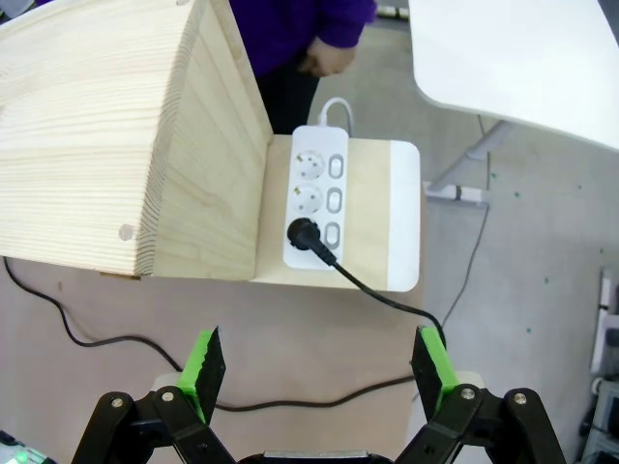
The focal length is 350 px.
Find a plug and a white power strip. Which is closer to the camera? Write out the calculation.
Plug: at (304, 232), depth: about 36.3 cm
White power strip: at (319, 154), depth: about 41.5 cm
Comparison: 36.3 < 41.5
Closer to the camera: plug
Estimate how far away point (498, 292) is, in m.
1.349
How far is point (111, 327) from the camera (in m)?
0.484
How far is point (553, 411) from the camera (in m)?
1.250
